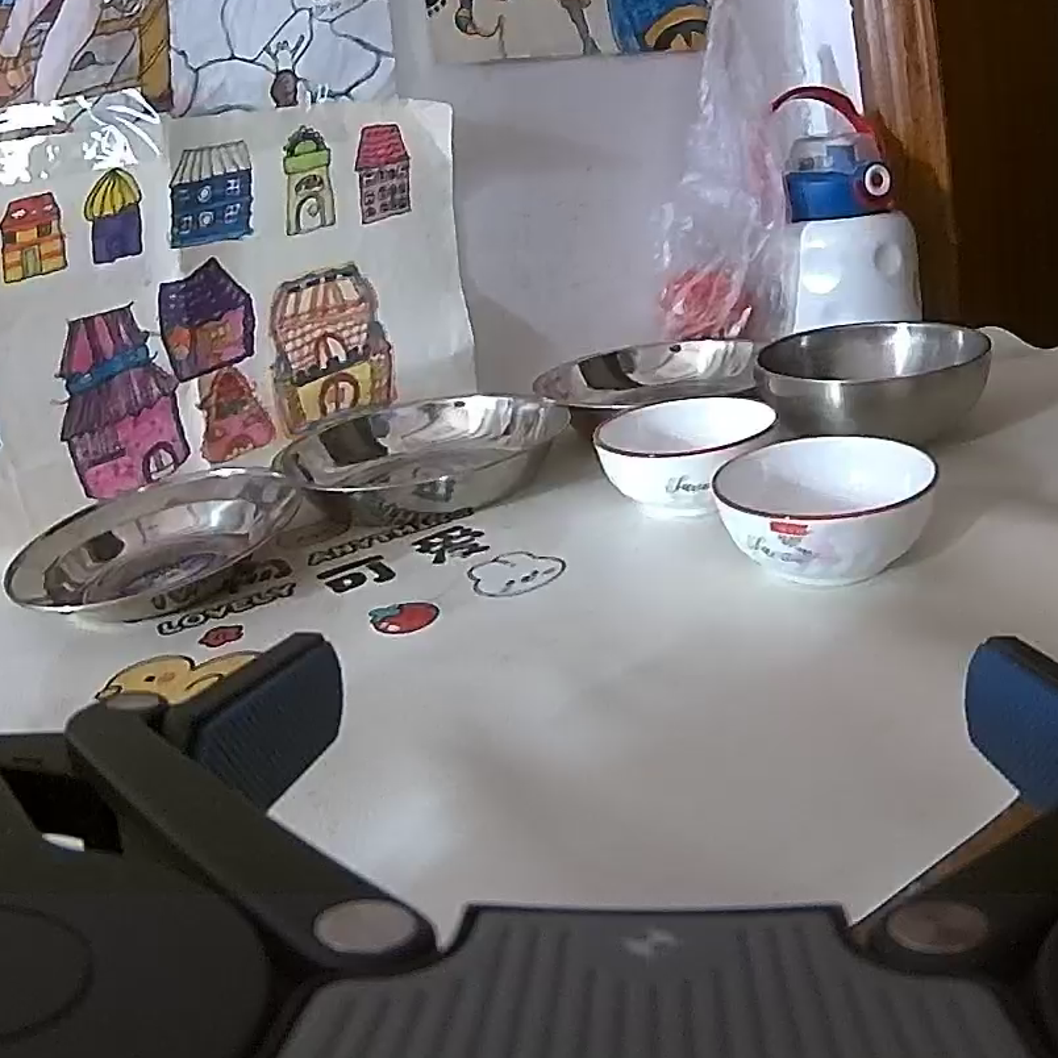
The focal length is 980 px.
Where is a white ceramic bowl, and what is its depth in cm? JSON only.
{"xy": [836, 482], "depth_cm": 40.8}
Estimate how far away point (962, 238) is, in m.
0.747
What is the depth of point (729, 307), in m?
0.692
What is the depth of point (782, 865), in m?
0.221
